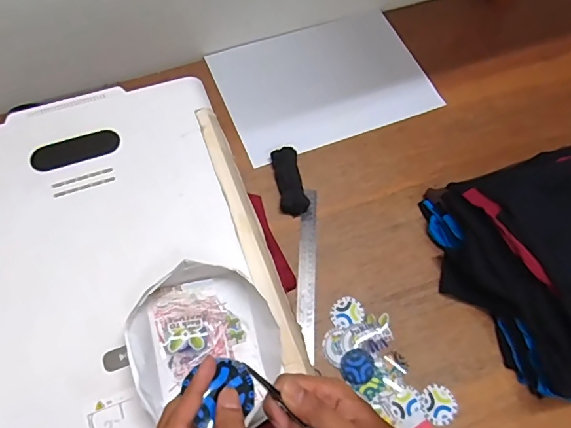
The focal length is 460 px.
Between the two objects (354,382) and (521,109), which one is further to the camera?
(521,109)

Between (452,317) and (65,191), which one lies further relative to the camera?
(452,317)

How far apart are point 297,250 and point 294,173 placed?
0.145 m

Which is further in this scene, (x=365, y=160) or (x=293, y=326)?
(x=365, y=160)

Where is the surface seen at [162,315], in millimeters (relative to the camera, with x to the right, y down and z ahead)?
(-148, 122, 558)

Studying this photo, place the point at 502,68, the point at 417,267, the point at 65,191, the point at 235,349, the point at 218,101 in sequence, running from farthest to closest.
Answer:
the point at 502,68 → the point at 218,101 → the point at 417,267 → the point at 65,191 → the point at 235,349

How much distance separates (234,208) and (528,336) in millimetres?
474

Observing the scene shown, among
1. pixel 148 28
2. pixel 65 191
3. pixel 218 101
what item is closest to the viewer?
pixel 65 191

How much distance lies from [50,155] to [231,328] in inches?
14.19

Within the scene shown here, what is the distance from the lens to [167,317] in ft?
1.826

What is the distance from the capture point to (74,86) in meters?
1.140

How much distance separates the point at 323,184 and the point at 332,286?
7.60 inches

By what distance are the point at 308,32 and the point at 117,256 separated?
0.681m

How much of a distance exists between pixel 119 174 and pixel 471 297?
588mm

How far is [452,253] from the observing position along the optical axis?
2.530 feet

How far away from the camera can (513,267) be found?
683 mm

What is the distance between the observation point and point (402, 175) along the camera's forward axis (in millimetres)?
859

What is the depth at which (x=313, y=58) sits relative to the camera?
3.475 ft

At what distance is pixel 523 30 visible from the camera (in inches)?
42.45

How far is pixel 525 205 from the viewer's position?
75.3cm

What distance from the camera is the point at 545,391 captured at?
67.7cm

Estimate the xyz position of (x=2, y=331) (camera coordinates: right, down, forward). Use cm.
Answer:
(-34.9, 14.5, 57.1)

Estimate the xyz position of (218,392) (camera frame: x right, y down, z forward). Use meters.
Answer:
(-0.051, 0.136, 0.352)
